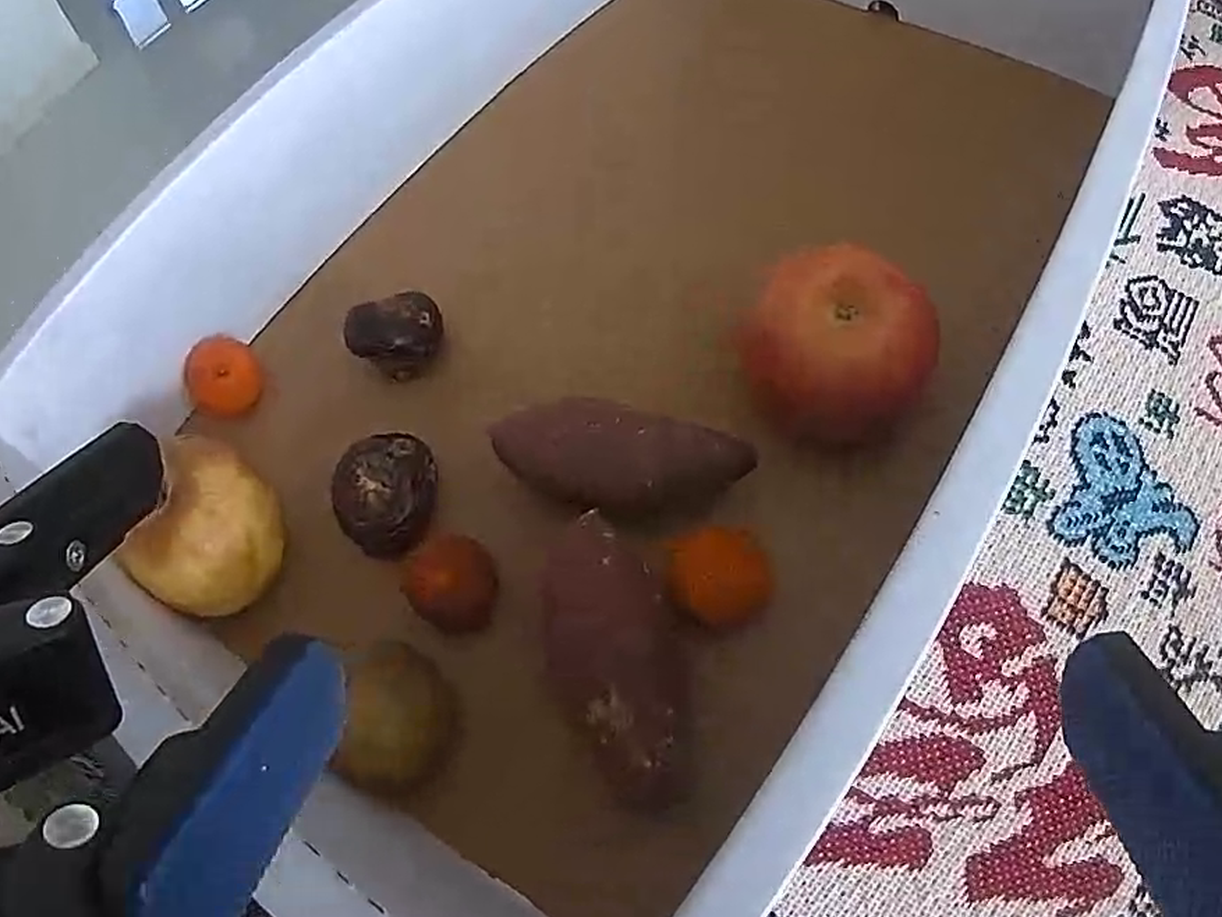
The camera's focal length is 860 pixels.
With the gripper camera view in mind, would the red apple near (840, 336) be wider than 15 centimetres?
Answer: nope
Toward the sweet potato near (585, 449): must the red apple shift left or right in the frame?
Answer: left
